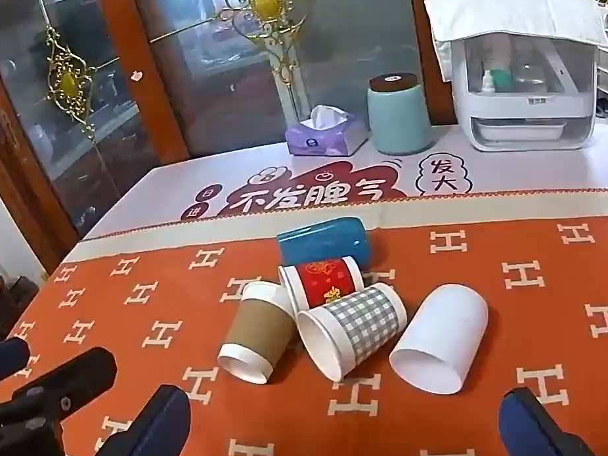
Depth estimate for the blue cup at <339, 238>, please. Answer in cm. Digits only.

46.5

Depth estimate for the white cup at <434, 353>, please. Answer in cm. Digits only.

31.5

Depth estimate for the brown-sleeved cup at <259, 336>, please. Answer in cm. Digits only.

37.6

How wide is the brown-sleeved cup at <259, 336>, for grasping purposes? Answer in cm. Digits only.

5.8

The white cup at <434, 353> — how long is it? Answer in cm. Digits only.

10.3

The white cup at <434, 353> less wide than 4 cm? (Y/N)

N.

